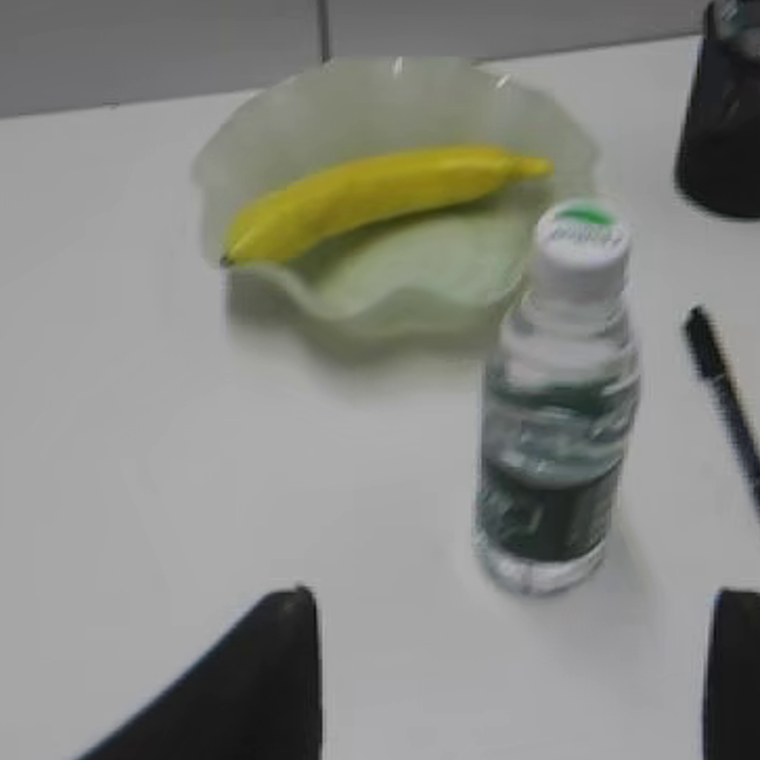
> Teleop check — nudging the hand 100 millimetres forward, would it still be short of the bottle?
Yes.
> which way to nudge the arm for the bottle, left or right
Right.
